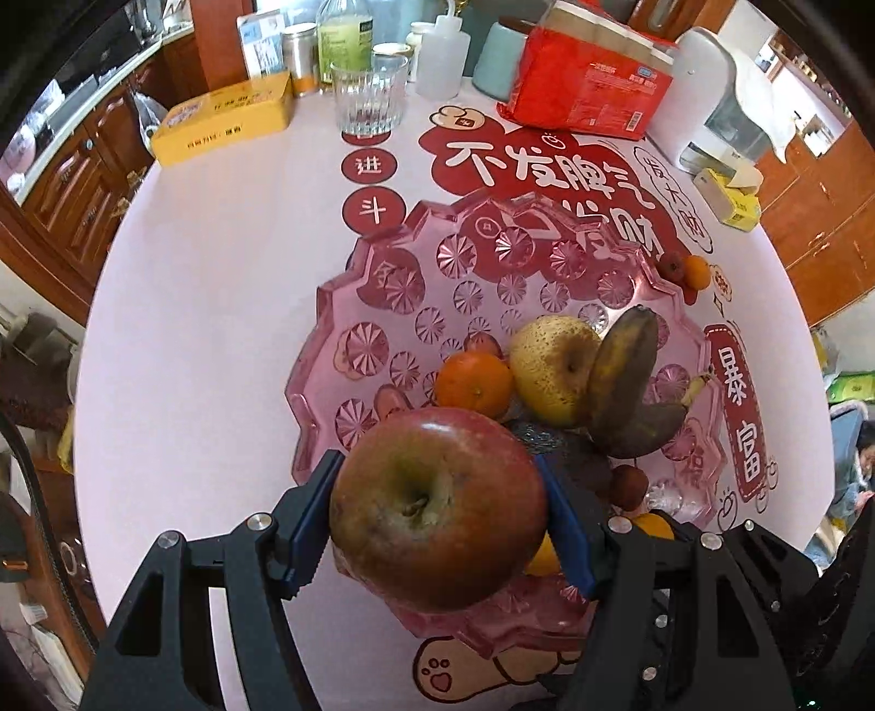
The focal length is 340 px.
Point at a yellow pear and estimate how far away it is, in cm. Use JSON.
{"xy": [553, 366], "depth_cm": 17.7}
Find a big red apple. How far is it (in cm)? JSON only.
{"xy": [438, 509], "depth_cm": 7.6}
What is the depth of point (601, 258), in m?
0.21
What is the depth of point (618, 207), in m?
0.32
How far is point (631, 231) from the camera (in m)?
0.31
